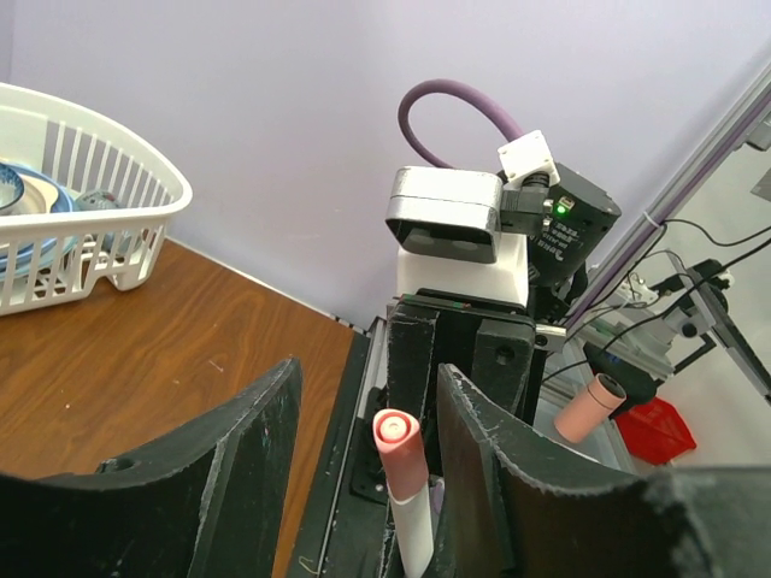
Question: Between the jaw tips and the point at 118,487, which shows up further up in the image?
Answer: the jaw tips

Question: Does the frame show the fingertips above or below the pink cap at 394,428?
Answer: above

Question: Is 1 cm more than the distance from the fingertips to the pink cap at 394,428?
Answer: no

